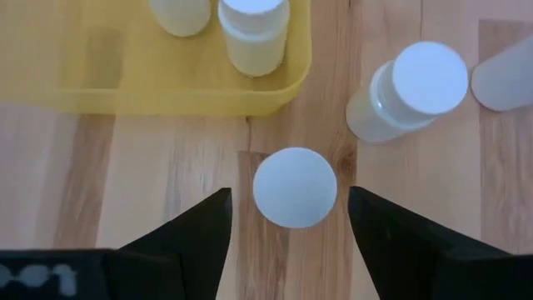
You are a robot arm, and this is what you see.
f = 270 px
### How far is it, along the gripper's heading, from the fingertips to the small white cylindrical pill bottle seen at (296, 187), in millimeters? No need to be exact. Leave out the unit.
8

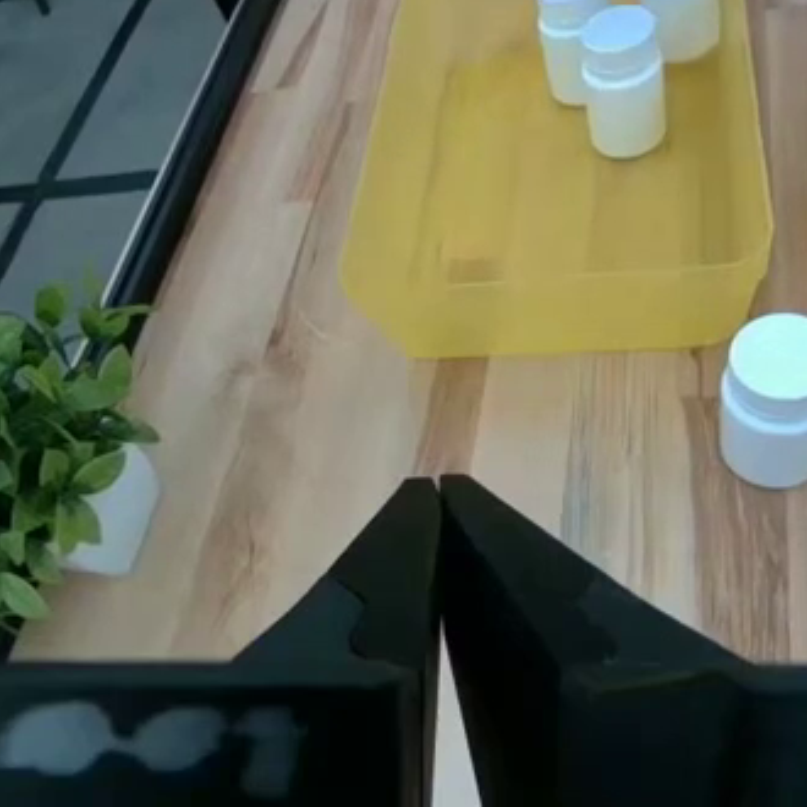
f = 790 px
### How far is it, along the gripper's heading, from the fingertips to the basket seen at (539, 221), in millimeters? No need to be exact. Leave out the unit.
339

